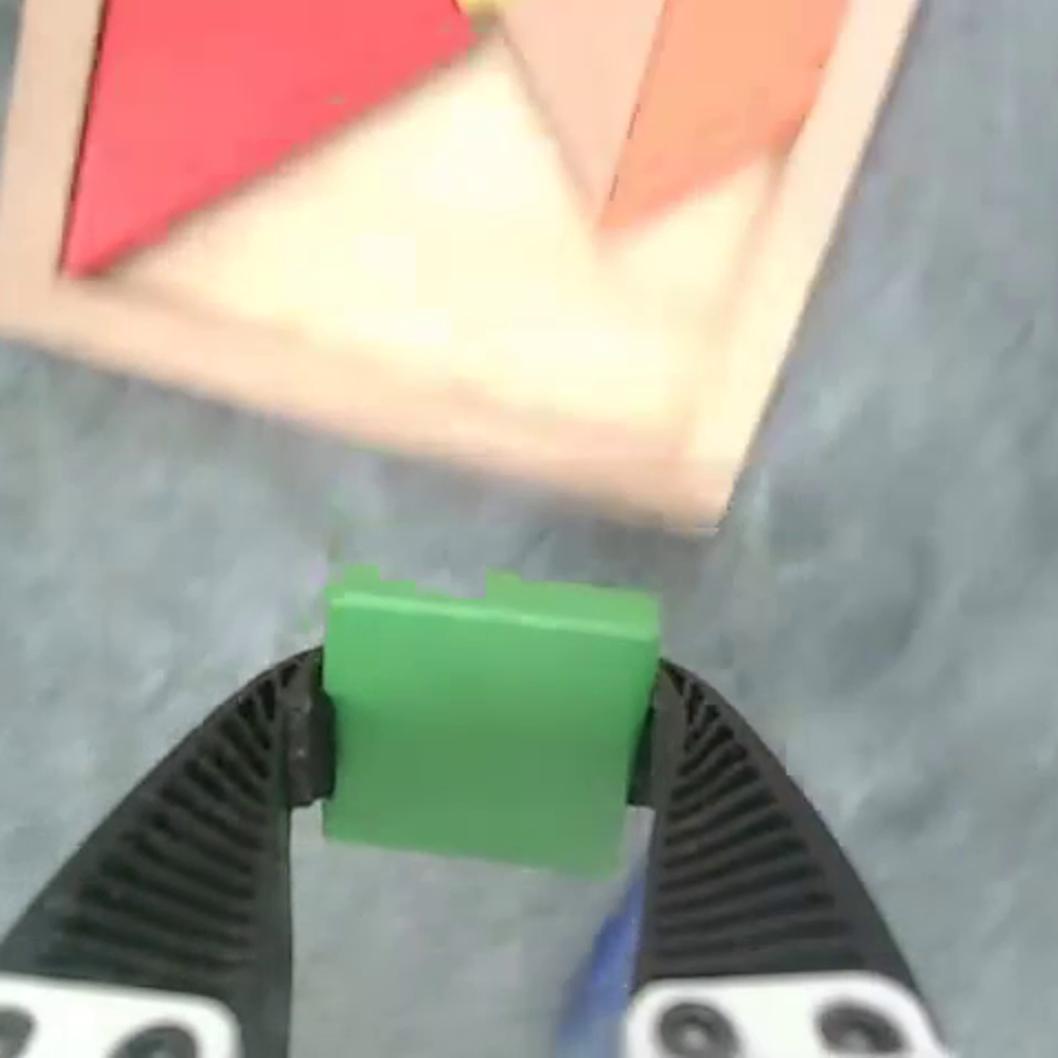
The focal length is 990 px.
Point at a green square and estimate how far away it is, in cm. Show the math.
Position in the image: (489, 714)
Opposite edges: (332, 697), (637, 735)
Size in pixels = √((637 − 332)² + (735 − 697)²) = 307 px
Real size ≈ 3.8 cm
Distance from the camera = focal length × real size / size in pixels = 990 × 3.8 / 307 = 12.3 cm
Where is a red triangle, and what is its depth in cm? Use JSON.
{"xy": [213, 87], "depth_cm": 14.2}
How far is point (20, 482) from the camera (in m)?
0.167
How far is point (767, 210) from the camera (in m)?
0.159
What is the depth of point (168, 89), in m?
0.142
